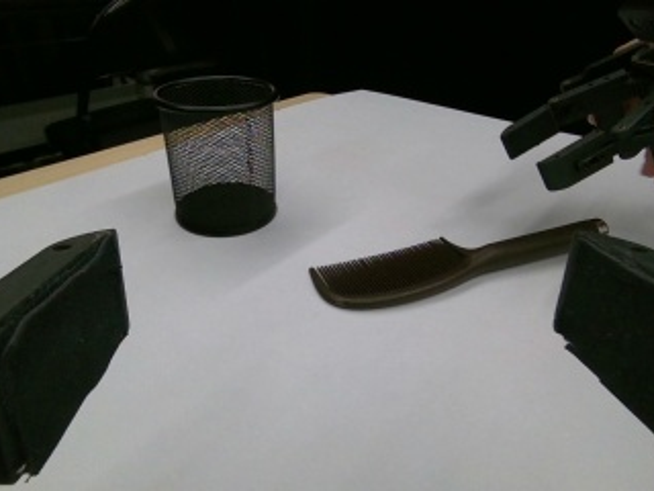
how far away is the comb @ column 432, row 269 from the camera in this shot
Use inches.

11.8

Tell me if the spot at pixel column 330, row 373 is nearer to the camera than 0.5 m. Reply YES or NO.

YES

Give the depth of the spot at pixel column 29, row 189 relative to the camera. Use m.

0.423

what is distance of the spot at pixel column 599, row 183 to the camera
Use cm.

44.3

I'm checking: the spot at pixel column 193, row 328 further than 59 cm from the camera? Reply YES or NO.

NO

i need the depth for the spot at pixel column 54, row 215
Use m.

0.354

